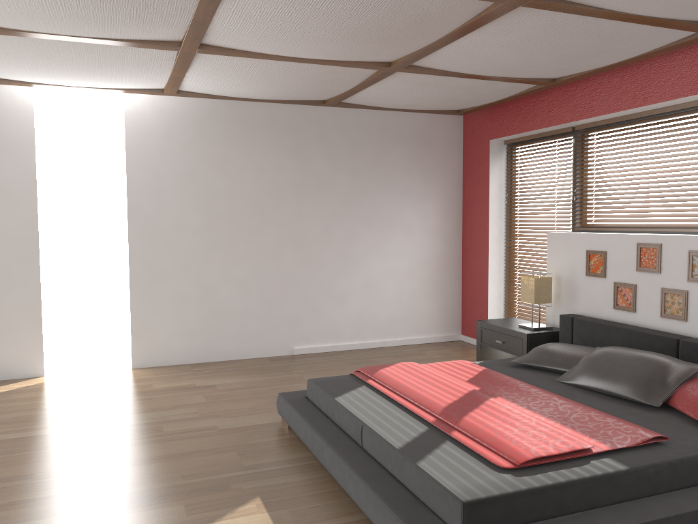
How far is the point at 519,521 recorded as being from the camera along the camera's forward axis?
7.29 feet

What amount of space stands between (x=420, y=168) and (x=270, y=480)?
404 cm

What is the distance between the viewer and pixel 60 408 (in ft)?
14.0

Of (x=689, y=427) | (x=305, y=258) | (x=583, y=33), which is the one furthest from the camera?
(x=305, y=258)

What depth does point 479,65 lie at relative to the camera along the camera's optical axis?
405cm

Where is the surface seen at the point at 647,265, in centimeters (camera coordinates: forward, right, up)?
(415, 205, -3)

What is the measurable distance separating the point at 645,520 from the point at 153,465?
237cm

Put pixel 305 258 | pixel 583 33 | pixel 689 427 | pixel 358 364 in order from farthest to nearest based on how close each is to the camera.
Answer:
pixel 305 258 > pixel 358 364 > pixel 583 33 > pixel 689 427

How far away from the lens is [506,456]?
2465 millimetres

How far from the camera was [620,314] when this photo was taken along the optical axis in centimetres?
439

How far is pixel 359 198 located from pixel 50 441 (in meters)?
3.55

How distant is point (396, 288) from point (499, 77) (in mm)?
2523

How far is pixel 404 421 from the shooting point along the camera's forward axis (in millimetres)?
3004

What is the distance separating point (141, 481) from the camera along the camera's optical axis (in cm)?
305

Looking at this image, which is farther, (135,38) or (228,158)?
(228,158)

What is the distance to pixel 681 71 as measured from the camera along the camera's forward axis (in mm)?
3979

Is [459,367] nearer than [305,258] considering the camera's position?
Yes

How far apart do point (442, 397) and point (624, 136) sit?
2822 millimetres

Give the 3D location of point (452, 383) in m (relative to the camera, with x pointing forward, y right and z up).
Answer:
(3.52, 0.60, -0.70)

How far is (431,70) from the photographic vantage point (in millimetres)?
4291

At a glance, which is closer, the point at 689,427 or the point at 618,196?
the point at 689,427

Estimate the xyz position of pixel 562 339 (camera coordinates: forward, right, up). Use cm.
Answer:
(470, 166, -60)

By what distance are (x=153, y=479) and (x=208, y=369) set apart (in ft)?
7.56
